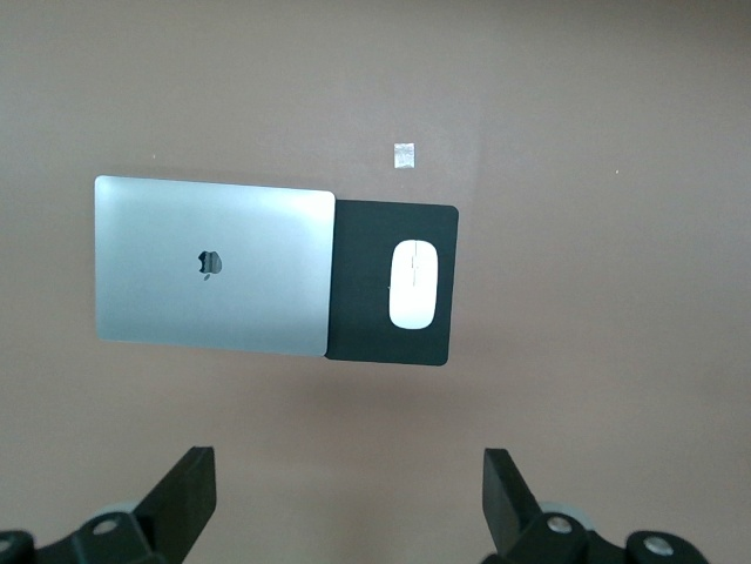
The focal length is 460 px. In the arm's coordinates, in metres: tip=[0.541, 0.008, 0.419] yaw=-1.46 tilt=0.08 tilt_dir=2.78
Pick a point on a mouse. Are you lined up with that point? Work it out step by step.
Mouse: pixel (413, 288)
Spot straight below the gripper: (382, 284)
Gap right in the image ≈ 0.040 m
Gap up in the image ≈ -0.005 m
Image right, in the arm's axes = (cos(yaw), sin(yaw)) = (cos(-1.46), sin(-1.46)) = (0.111, -0.994)
Image up, in the arm's axes = (-sin(yaw), cos(yaw)) = (0.994, 0.111)
Move = gap right × image right + gap up × image up = 0.040 × (0.111, -0.994) + (-0.005) × (0.994, 0.111) = (-0.001, -0.040) m
Target = tip + move = (0.541, 0.008) + (-0.001, -0.040) = (0.540, -0.032) m
Distance to move = √((-0.001)² + (-0.040)²) = 0.040 m
Lined up (within 0.02 m)? 0.040 ≥ 0.02, so no
